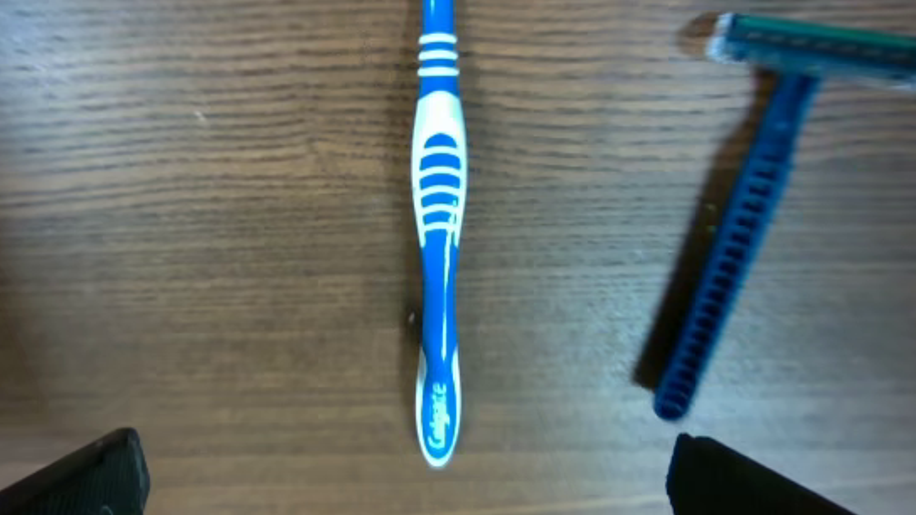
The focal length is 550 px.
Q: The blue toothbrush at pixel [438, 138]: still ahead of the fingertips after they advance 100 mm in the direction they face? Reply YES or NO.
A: NO
